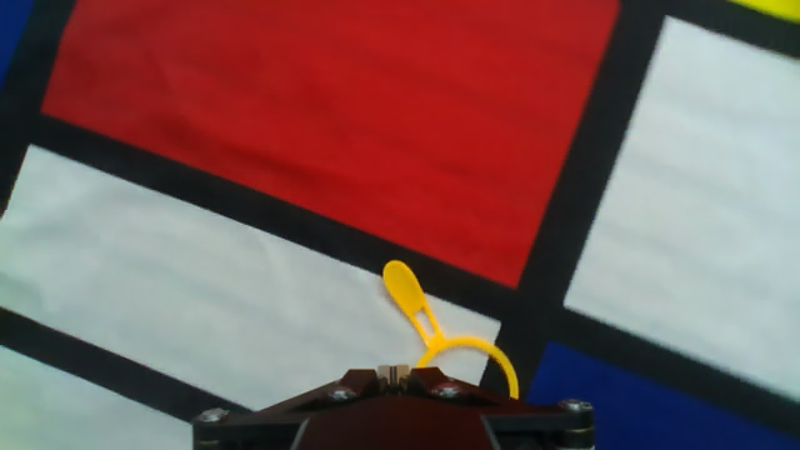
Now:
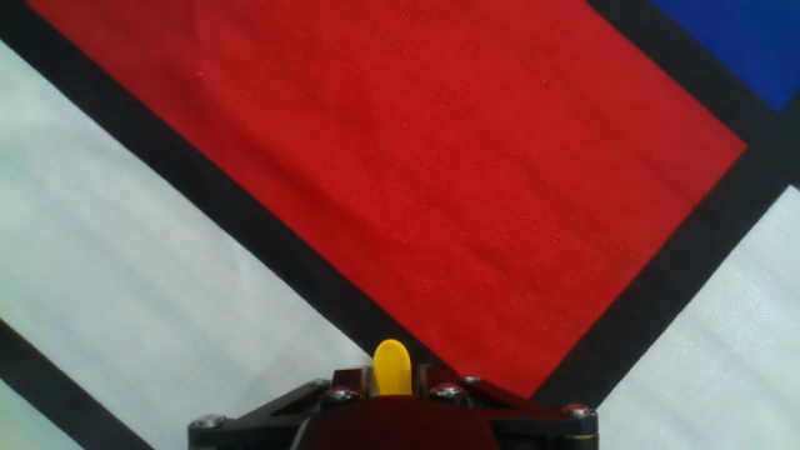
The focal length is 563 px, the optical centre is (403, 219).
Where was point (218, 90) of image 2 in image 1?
[201, 120]
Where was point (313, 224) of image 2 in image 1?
[308, 194]
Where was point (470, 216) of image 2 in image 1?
[425, 142]
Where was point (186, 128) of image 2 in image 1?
[188, 157]
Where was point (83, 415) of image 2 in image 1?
[189, 402]
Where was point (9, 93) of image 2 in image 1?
[51, 180]
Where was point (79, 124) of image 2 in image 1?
[110, 184]
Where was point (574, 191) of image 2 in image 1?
[499, 92]
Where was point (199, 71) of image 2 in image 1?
[182, 111]
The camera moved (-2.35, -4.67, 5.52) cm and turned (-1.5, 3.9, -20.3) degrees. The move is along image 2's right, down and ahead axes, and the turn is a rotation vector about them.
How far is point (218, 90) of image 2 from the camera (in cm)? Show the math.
Same point in image 1: (201, 120)
Lens distortion: small
Corrected for the turn = (201, 120) rotated by (1.5, -3.9, 20.3) degrees = (208, 29)
Shift in y = 29 − 90 = -61 px
Pixels from centre = 29 − 219 = -190 px
Depth = (focal length × move down − pixels from centre × move ahead) / shift = (563 × (-4.67) − (-190) × 5.52) / (-61) = (-2629.21 − (-1048.8)) / (-61) = -1580.41 / (-61) = 25.9 cm
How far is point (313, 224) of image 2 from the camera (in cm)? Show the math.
Same point in image 1: (308, 194)
Lens distortion: small
Corrected for the turn = (308, 194) rotated by (1.5, -3.9, 20.3) degrees = (286, 140)
Shift in y = 140 − 224 = -84 px
Pixels from centre = 140 − 219 = -79 px
Depth = (focal length × move down − pixels from centre × move ahead) / shift = (563 × (-4.67) − (-79) × 5.52) / (-84) = (-2629.21 − (-436.08)) / (-84) = -2193.13 / (-84) = 26.1 cm
